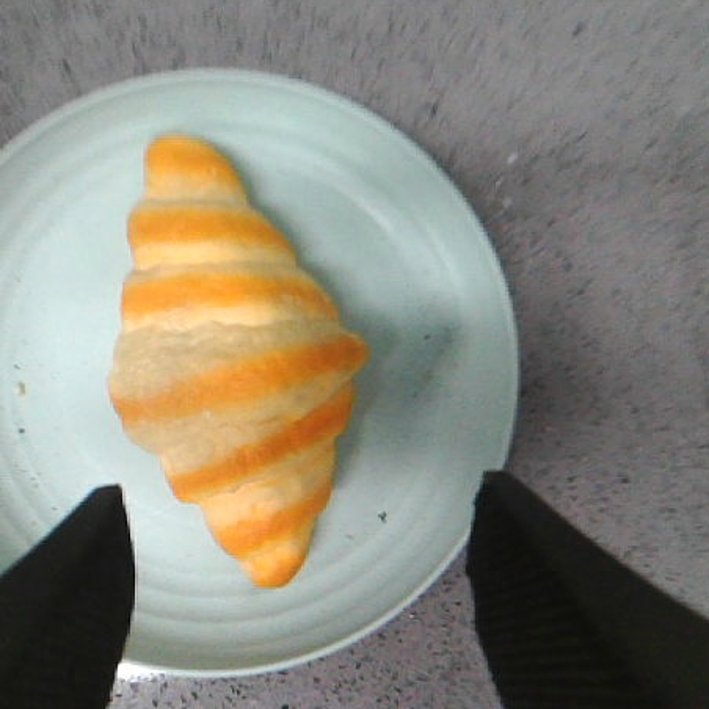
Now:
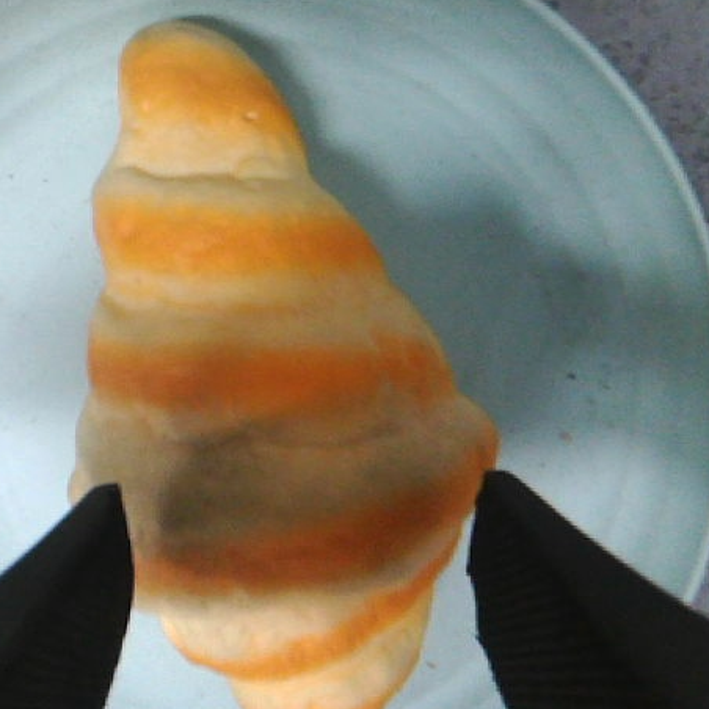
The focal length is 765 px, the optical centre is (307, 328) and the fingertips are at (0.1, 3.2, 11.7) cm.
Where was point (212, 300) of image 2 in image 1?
[189, 253]
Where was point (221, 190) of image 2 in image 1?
[195, 203]
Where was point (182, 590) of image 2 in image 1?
[171, 415]
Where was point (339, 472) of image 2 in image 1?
[261, 336]
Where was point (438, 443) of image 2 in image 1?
[317, 331]
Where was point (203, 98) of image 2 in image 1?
[187, 164]
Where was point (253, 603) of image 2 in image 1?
[213, 420]
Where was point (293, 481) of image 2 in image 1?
[234, 341]
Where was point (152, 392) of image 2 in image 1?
[156, 304]
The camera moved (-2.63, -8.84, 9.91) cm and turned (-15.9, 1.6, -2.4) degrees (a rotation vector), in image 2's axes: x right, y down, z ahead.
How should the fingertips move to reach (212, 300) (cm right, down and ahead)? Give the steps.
Same point in image 1: (189, 253)
Lens distortion: small
With the camera's turn undone = (189, 253) rotated by (15.9, -1.6, 2.4) degrees = (166, 20)
Disparity in y = 20 − 300 = -280 px
Pixels from centre = 20 − 328 = -308 px
Depth = (focal length × move down − pixels from centre × move ahead) / disparity = (765 × (-8.84) − (-308) × 9.91) / (-280) = (-6762.6 − (-3052.28)) / (-280) = -3710.32 / (-280) = 13.3 cm
Right of the camera = (x − centre x) × depth / focal length = (212 − 307) × 13.3 / 765 = -1.7 cm
Down from the camera = (y − centre y) × depth / focal length = (300 − 328) × 13.3 / 765 = -0.5 cm
From the fingertips = (right, down, depth) − fingertips = (-1.7, -0.5, 13.3) − (0.1, 3.2, 11.7) = (-1.8, -3.7, 1.6) cm
Is that point where the fingertips would close? no
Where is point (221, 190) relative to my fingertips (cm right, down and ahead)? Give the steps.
Same point in image 1: (195, 203)
Lens distortion: small
With the camera's turn undone = (195, 203) rotated by (15.9, -1.6, 2.4) degrees = (172, -39)
Disparity in y = -39 − 190 = -229 px
Pixels from centre = -39 − 328 = -367 px
Depth = (focal length × move down − pixels from centre × move ahead) / disparity = (765 × (-8.84) − (-367) × 9.91) / (-229) = (-6762.6 − (-3636.97)) / (-229) = -3125.63 / (-229) = 13.6 cm
Right of the camera = (x − centre x) × depth / focal length = (221 − 307) × 13.6 / 765 = -1.5 cm
Down from the camera = (y − centre y) × depth / focal length = (190 − 328) × 13.6 / 765 = -2.5 cm
From the fingertips = (right, down, depth) − fingertips = (-1.5, -2.5, 13.6) − (0.1, 3.2, 11.7) = (-1.6, -5.7, 1.9) cm
Is that point where the fingertips would close? no
